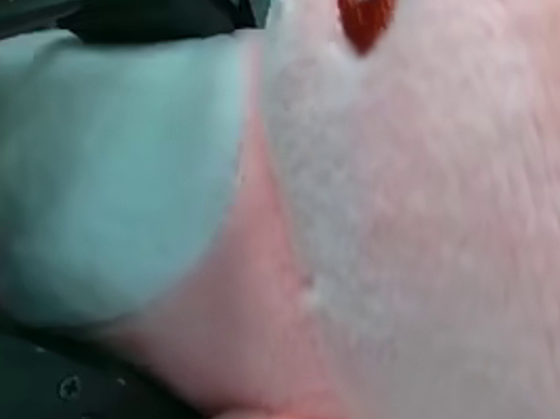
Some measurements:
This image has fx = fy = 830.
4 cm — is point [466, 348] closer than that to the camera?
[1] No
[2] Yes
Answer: 1
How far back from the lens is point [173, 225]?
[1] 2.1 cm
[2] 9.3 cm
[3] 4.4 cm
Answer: 2
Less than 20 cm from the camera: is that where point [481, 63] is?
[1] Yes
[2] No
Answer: 1
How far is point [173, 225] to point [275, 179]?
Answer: 1.3 cm.
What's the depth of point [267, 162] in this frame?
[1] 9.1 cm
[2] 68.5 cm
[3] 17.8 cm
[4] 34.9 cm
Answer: 1
